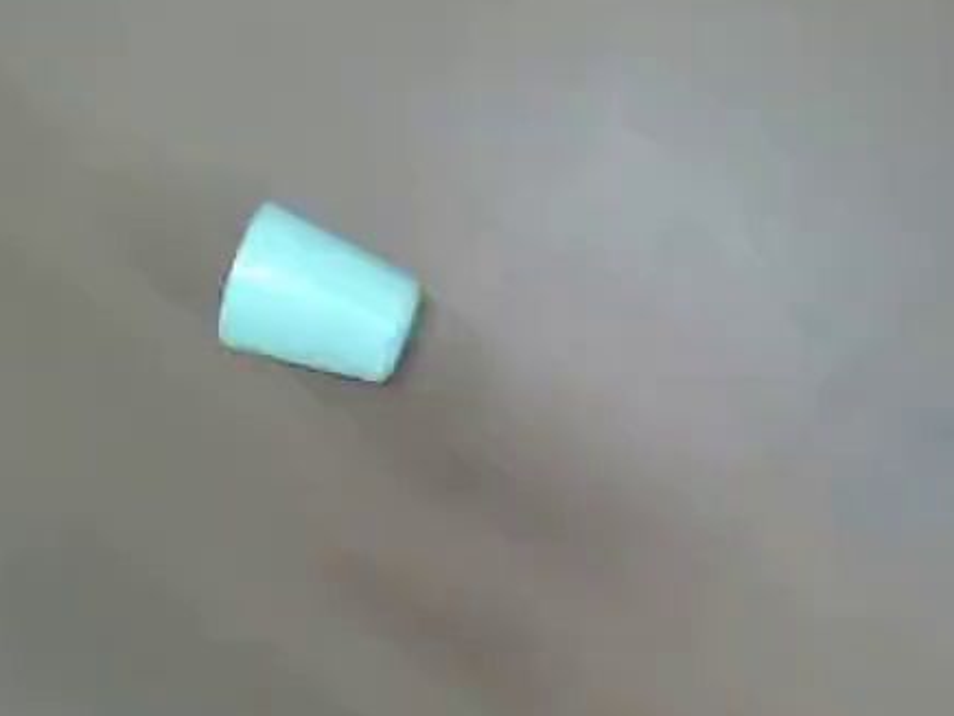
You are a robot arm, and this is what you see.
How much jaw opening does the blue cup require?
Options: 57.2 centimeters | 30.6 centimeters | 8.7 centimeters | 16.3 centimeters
8.7 centimeters
